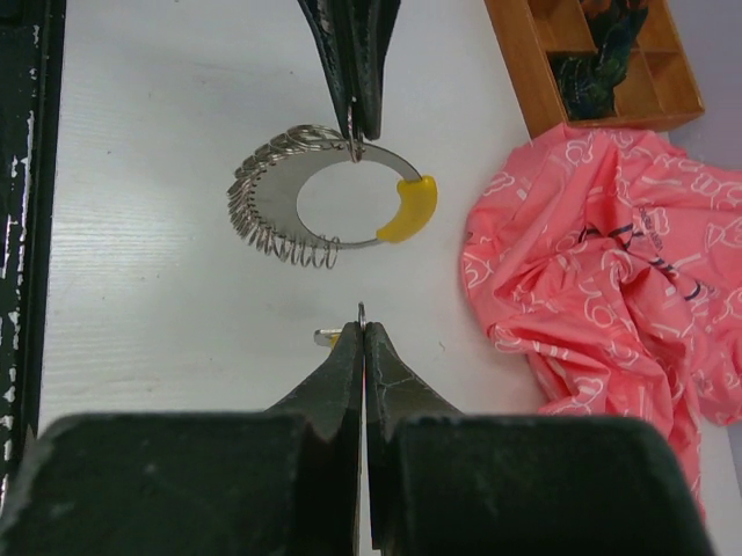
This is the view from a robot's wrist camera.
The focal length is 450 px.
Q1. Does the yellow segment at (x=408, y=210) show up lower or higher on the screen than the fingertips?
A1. Higher.

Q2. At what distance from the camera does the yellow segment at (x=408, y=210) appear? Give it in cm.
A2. 21 cm.

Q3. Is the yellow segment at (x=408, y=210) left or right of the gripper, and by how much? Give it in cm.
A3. 2 cm to the right.

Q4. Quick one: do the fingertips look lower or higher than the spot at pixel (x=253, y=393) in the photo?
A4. Higher.

